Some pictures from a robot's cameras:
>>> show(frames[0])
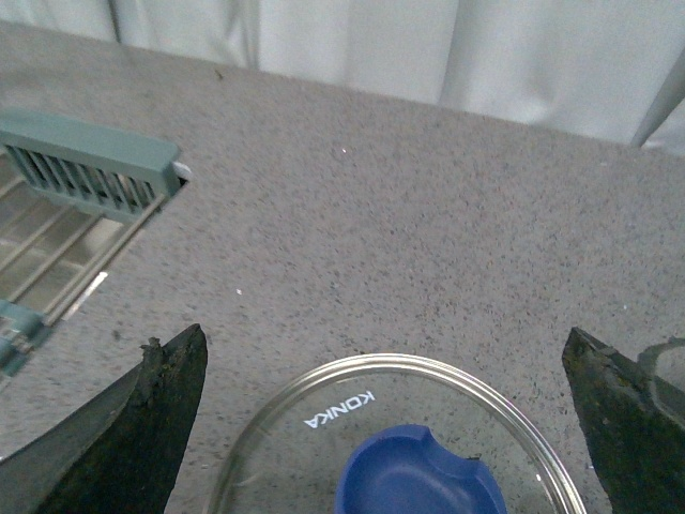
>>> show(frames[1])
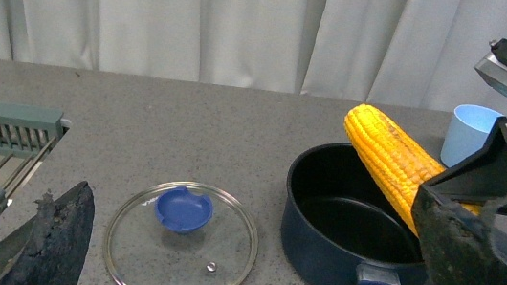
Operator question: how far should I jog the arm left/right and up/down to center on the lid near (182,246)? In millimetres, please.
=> Left: 45 mm, then down: 253 mm
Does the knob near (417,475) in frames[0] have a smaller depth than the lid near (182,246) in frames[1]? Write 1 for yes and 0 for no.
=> 1
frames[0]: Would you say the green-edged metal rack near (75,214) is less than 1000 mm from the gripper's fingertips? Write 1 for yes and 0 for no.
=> 1
